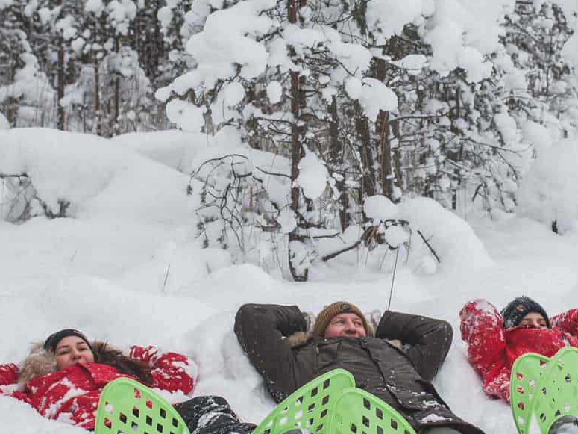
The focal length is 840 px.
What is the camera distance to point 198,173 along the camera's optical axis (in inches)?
250

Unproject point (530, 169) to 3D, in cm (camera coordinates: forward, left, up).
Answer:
(787, -233, 45)

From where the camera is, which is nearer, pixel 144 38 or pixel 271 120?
pixel 271 120

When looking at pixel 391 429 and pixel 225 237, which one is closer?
pixel 391 429

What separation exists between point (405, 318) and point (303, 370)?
61 centimetres

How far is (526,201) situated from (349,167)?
2.22m

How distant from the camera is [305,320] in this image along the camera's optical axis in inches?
177

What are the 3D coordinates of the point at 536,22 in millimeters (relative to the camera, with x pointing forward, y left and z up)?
(9337, -2869, 2247)

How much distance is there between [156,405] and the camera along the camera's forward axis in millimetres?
3015

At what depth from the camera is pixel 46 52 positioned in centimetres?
1632

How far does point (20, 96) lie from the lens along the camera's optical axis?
15713mm

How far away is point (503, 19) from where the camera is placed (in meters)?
7.70

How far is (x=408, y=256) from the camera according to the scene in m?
6.57

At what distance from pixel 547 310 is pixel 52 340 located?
273 cm

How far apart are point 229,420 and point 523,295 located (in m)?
2.31

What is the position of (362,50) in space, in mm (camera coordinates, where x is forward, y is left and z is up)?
(5790, -509, 1155)

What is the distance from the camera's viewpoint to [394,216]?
20.1 ft

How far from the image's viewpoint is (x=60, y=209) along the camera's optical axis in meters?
7.54

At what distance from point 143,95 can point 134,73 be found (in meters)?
0.41

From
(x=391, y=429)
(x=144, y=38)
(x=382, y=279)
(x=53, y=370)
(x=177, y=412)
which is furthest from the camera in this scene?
(x=144, y=38)

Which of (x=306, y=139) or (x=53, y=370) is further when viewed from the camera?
(x=306, y=139)

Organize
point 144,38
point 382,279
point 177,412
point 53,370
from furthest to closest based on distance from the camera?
point 144,38, point 382,279, point 53,370, point 177,412

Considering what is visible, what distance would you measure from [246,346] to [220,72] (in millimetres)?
2184
